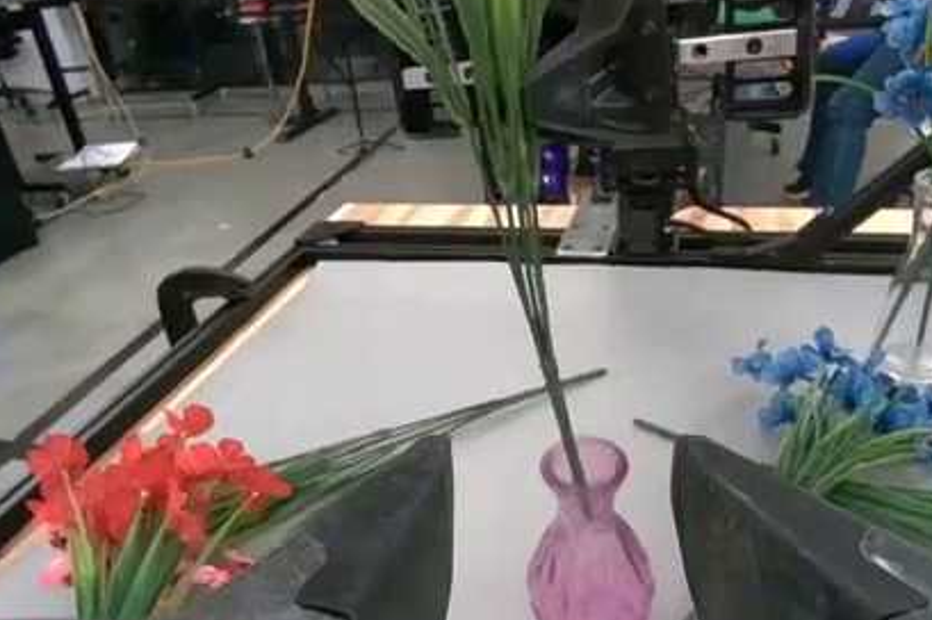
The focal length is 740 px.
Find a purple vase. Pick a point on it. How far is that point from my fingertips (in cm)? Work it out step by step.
Where the fingertips would meet: pixel (564, 473), depth ≈ 11.0 cm
Purple vase: pixel (591, 580), depth ≈ 33.4 cm
Ahead = object depth - fingertip depth = 33.4 - 11.0 = 22.4 cm
Right of the fingertips ≈ 3.3 cm
Down from the fingertips ≈ 8.8 cm
Distance = √(ahead² + right² + down²) = √(22.4² + 3.3² + 8.8²) = 24.3 cm
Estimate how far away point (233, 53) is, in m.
4.965
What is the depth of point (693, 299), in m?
0.658
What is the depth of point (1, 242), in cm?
324.4
